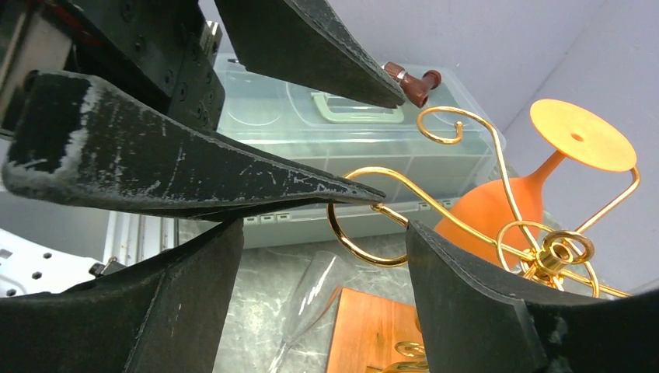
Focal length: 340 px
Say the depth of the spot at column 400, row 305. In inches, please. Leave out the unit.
18.6
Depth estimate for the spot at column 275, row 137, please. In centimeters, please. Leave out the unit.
36.3
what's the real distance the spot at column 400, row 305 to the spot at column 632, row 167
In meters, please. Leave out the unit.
0.325
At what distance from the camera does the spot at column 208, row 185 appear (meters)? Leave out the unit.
0.086
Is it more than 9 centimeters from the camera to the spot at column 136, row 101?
no
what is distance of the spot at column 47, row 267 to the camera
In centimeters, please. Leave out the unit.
27.8
